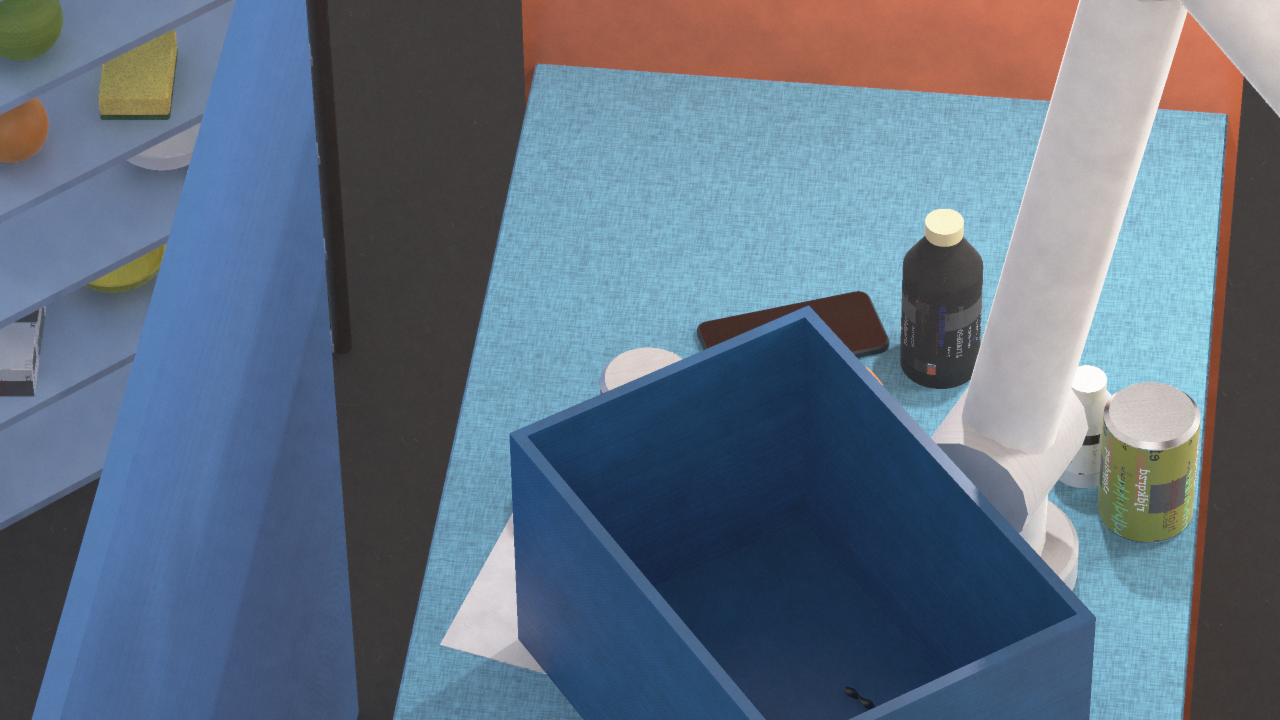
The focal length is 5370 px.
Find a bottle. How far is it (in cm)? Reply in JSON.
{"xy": [941, 304], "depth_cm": 422.0}
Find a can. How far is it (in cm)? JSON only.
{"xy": [1148, 462], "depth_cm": 409.0}
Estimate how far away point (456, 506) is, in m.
4.197
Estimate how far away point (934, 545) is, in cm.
397.2
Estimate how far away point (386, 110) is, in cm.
585.4
